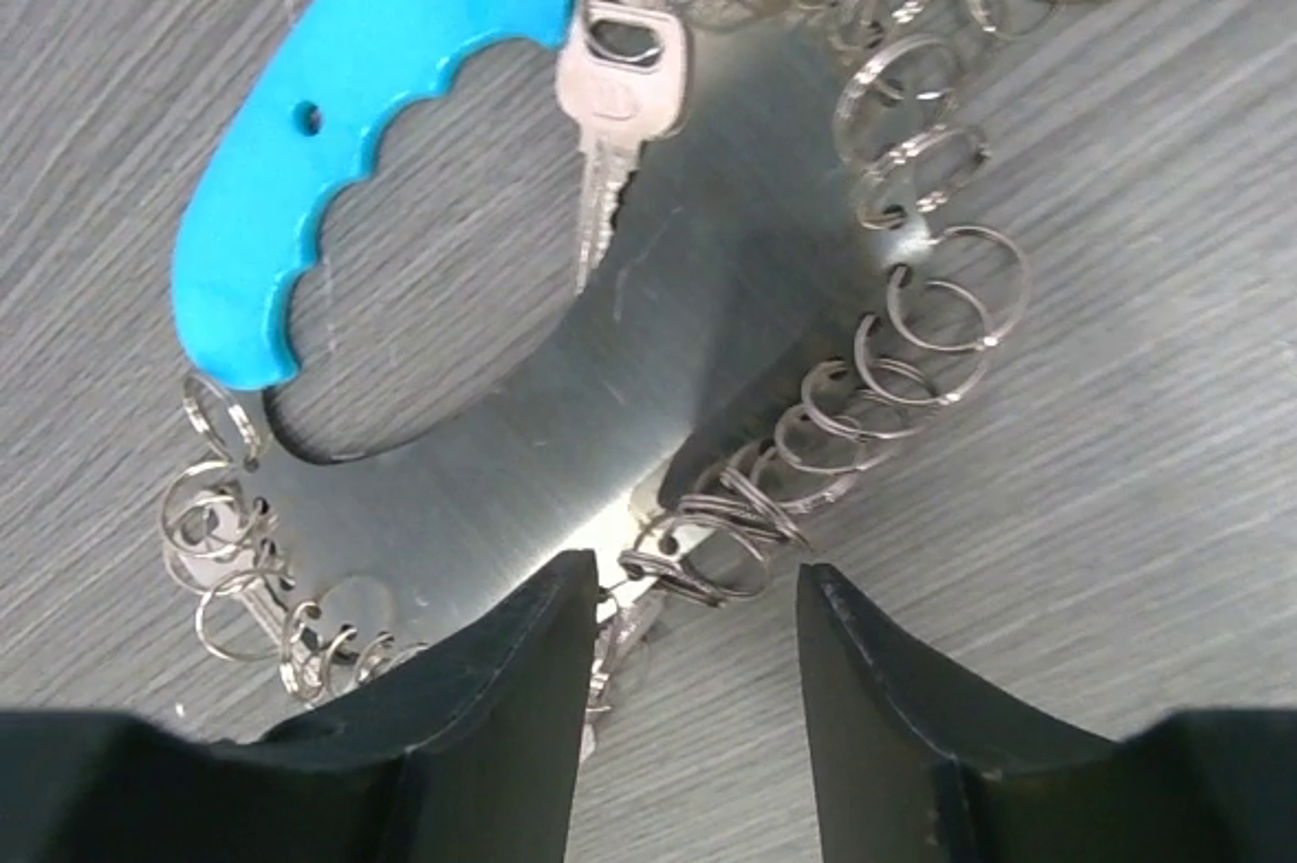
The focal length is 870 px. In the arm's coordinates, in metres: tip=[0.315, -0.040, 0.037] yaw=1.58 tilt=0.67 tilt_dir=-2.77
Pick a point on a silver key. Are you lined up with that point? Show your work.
Silver key: pixel (624, 104)
Going straight down, the gripper lands at: (722, 543)
Offset right in the picture ≈ -0.018 m
Offset up in the picture ≈ 0.080 m
Picture right, in the arm's axes = (cos(yaw), sin(yaw)) = (cos(1.58), sin(1.58)) = (-0.009, 1.000)
Picture up, in the arm's axes = (-sin(yaw), cos(yaw)) = (-1.000, -0.009)
Move = offset right × picture right + offset up × picture up = -0.018 × (-0.009, 1.000) + 0.080 × (-1.000, -0.009) = (-0.080, -0.019) m
Target = tip + move = (0.315, -0.040) + (-0.080, -0.019) = (0.235, -0.059) m
Length of the move = √((-0.080)² + (-0.019)²) = 0.082 m
Lined up (within 0.02 m)? 0.082 ≥ 0.02, so no
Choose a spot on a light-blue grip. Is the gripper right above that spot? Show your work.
Light-blue grip: pixel (384, 38)
Going straight down, the gripper lands at: (722, 543)
Offset right in the picture ≈ -0.063 m
Offset up in the picture ≈ 0.093 m
Picture right, in the arm's axes = (cos(yaw), sin(yaw)) = (cos(1.58), sin(1.58)) = (-0.009, 1.000)
Picture up, in the arm's axes = (-sin(yaw), cos(yaw)) = (-1.000, -0.009)
Move = offset right × picture right + offset up × picture up = -0.063 × (-0.009, 1.000) + 0.093 × (-1.000, -0.009) = (-0.092, -0.064) m
Target = tip + move = (0.315, -0.040) + (-0.092, -0.064) = (0.223, -0.104) m
Length of the move = √((-0.092)² + (-0.064)²) = 0.112 m
Lined up (within 0.02 m)? 0.112 ≥ 0.02, so no
